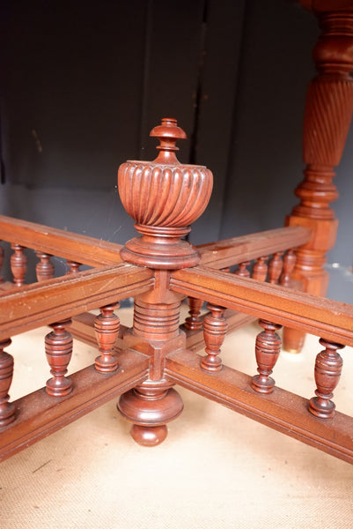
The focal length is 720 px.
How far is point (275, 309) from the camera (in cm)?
76.1
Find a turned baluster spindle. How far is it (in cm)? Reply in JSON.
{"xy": [326, 379], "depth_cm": 75.2}
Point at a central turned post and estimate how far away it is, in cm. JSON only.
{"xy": [163, 253], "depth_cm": 81.3}
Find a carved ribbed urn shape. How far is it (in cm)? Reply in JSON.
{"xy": [164, 203], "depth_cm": 78.1}
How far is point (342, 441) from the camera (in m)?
0.747
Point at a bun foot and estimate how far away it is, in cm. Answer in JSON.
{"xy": [149, 435], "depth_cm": 88.3}
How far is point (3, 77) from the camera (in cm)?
122.9
